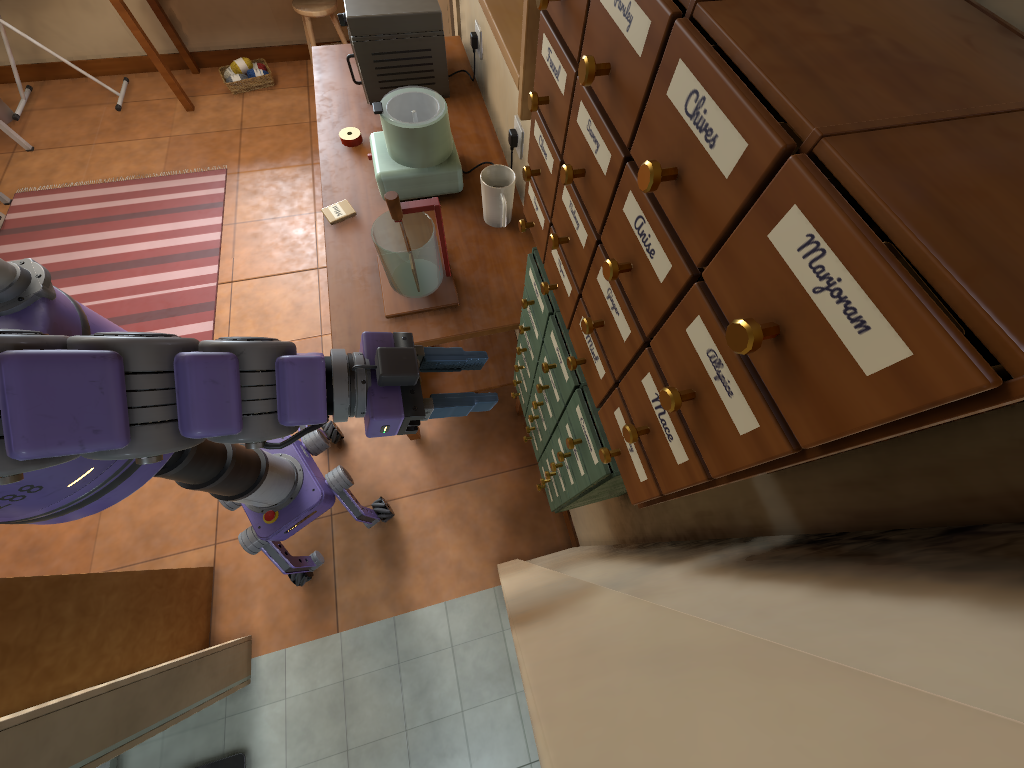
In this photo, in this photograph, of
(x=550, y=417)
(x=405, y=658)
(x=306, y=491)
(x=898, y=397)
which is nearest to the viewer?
(x=898, y=397)

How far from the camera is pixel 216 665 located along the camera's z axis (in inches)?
47.11

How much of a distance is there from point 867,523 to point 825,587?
0.598 ft

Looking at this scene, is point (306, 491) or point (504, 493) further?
point (504, 493)

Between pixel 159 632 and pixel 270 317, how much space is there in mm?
1404

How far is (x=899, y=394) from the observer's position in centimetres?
13.8

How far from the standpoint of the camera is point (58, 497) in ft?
1.782

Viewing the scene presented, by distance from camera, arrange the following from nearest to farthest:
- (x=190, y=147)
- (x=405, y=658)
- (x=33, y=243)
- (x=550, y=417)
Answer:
(x=550, y=417), (x=405, y=658), (x=33, y=243), (x=190, y=147)

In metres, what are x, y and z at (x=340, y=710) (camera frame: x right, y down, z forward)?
(-0.611, 1.163, 1.311)

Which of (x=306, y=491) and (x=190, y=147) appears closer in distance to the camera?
(x=306, y=491)

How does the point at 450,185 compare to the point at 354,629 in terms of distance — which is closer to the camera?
the point at 450,185

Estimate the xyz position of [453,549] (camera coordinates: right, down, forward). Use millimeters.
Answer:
(-245, 694, 1543)

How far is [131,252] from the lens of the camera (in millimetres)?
2096

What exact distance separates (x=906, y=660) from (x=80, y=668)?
1.634m

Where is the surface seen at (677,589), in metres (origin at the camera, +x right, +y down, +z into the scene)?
(0.145, 0.179, 0.322)

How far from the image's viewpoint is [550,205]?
0.463m

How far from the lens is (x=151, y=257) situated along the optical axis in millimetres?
2088

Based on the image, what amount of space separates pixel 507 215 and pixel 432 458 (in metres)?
1.091

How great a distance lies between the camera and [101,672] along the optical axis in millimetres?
1000

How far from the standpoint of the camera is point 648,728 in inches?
3.89

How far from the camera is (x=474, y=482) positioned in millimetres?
1660

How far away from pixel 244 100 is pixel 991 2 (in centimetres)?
386.6

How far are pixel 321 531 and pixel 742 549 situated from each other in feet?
5.276
